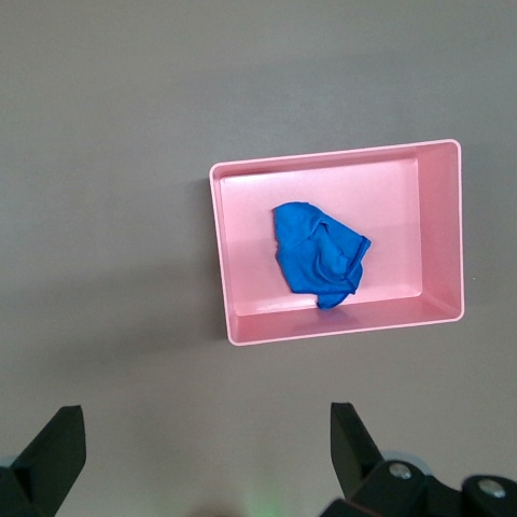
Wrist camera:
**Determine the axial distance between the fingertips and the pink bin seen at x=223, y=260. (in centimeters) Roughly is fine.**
The pink bin seen at x=223, y=260 is 43cm ahead.

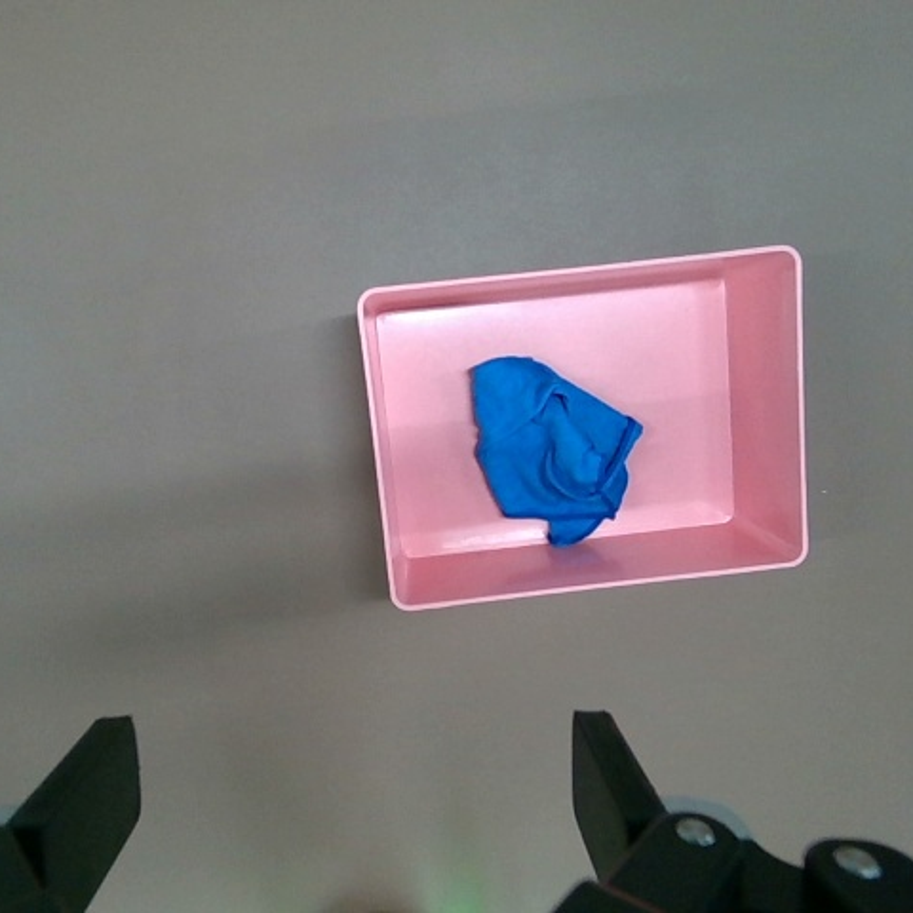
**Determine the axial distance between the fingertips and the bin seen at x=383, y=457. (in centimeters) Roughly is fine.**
The bin seen at x=383, y=457 is 44cm ahead.

